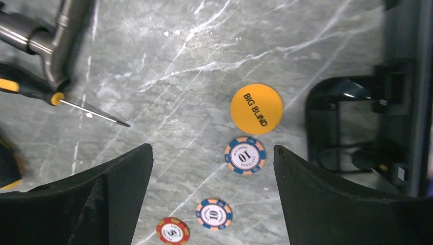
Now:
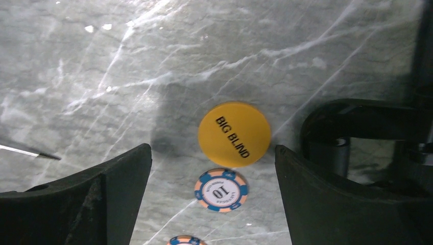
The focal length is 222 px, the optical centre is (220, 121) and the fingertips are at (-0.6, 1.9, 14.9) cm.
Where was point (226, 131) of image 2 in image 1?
[250, 105]
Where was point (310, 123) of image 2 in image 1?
[310, 96]
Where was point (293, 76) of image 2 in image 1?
[298, 65]
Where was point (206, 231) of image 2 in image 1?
[231, 194]
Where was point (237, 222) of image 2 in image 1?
[256, 186]
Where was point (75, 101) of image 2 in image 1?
[148, 82]
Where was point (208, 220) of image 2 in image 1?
[233, 183]
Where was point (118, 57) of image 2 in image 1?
[181, 52]
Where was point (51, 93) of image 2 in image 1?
[134, 76]
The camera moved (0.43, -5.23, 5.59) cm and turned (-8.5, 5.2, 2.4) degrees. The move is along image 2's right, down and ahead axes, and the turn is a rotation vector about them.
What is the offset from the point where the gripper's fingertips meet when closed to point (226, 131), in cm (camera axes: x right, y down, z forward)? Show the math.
Match in image 1: (250, 105)
Lens distortion: small
With the camera's turn undone = (250, 105) rotated by (8.5, -5.2, -2.4) degrees = (229, 71)
Disparity in y = 71 − 131 = -60 px
Pixels from centre = 71 − 121 = -50 px
Depth = (focal length × move down − pixels from centre × move ahead) / disparity = (222 × (-5.23) − (-50) × 5.59) / (-60) = (-1161.06 − (-279.5)) / (-60) = -881.56 / (-60) = 14.7 cm
Right of the camera = (x − centre x) × depth / focal length = (226 − 220) × 14.7 / 222 = 0.4 cm
Down from the camera = (y − centre y) × depth / focal length = (131 − 121) × 14.7 / 222 = 0.7 cm
From the fingertips = (right, down, depth) − fingertips = (0.4, 0.7, 14.7) − (-0.6, 1.9, 14.9) = (1.0, -1.2, -0.2) cm
Would the fingertips close on that exact spot? maybe
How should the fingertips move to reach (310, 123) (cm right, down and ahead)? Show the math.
Match in image 1: (310, 96)
Lens distortion: small
With the camera's turn undone = (310, 96) rotated by (8.5, -5.2, -2.4) degrees = (288, 60)
Disparity in y = 60 − 123 = -63 px
Pixels from centre = 60 − 121 = -61 px
Depth = (focal length × move down − pixels from centre × move ahead) / disparity = (222 × (-5.23) − (-61) × 5.59) / (-63) = (-1161.06 − (-340.99)) / (-63) = -820.07 / (-63) = 13.0 cm
Right of the camera = (x − centre x) × depth / focal length = (310 − 220) × 13.0 / 222 = 5.3 cm
Down from the camera = (y − centre y) × depth / focal length = (123 − 121) × 13.0 / 222 = 0.1 cm
From the fingertips = (right, down, depth) − fingertips = (5.3, 0.1, 13.0) − (-0.6, 1.9, 14.9) = (5.9, -1.8, -1.9) cm
Would the fingertips close on that exact spot? no
